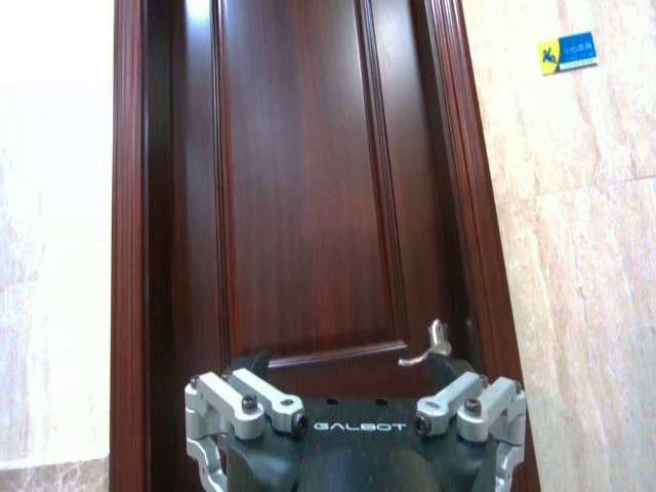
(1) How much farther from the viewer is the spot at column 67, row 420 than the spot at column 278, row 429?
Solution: 57.5 cm
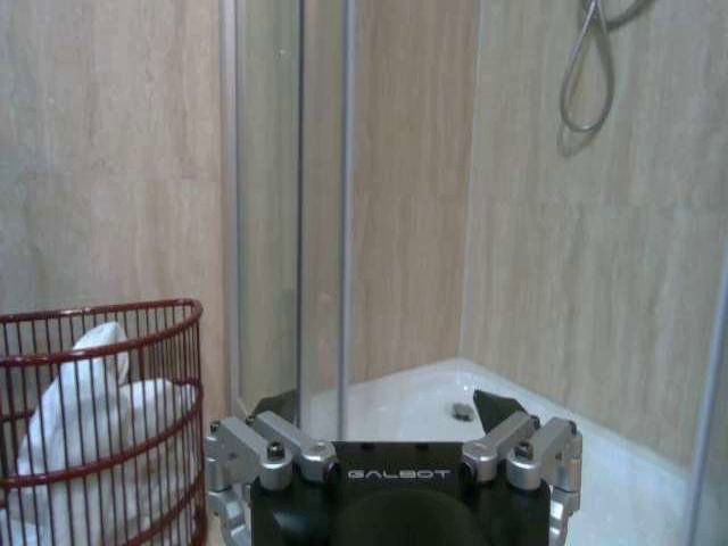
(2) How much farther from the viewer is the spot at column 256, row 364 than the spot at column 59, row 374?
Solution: 27.3 cm
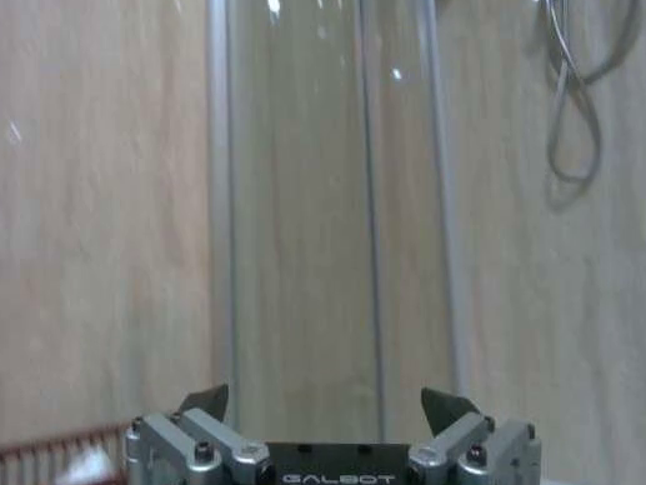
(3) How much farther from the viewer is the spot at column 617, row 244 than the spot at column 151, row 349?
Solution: 35.5 cm
